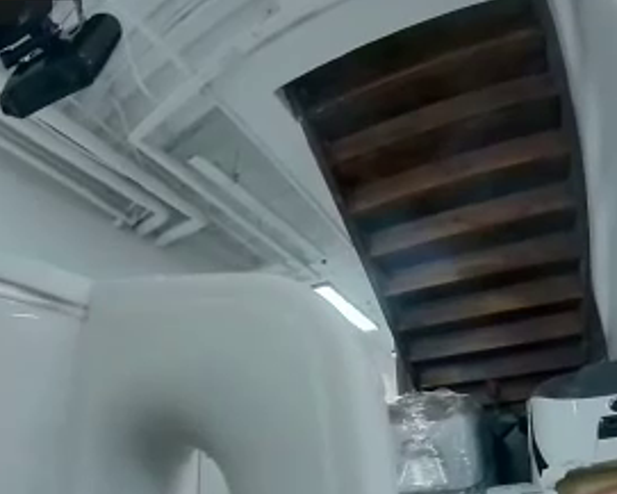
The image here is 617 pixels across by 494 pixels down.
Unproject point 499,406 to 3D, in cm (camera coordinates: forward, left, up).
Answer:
(198.7, -134.1, -105.7)

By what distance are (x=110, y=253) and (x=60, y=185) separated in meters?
0.56

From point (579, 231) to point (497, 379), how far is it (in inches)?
44.89

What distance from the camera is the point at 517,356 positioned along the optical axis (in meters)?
2.02

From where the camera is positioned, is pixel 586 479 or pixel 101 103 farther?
pixel 101 103

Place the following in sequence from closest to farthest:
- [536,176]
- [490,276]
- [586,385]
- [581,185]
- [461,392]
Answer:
[586,385] → [581,185] → [536,176] → [490,276] → [461,392]

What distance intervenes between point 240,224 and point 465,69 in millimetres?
1675

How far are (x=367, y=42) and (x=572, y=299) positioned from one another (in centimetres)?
176.2

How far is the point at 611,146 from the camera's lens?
1.31 m

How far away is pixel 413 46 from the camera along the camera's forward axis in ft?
5.36

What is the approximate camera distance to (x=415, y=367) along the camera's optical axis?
233.2 centimetres

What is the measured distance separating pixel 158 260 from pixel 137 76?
1274mm

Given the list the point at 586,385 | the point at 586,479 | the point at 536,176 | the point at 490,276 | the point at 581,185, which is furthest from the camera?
the point at 490,276

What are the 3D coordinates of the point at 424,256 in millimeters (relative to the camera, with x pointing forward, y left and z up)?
(2033, -697, -36)

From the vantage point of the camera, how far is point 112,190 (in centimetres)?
226.7

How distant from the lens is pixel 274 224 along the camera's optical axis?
2.53m

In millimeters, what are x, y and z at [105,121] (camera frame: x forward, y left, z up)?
(2092, 1259, 833)

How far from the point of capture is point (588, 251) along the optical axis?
1563mm

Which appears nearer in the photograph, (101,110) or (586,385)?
(586,385)

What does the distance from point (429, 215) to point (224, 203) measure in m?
1.30

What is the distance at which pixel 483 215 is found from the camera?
1.76m

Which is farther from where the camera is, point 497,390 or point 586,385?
point 497,390

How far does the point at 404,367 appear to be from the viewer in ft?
7.54
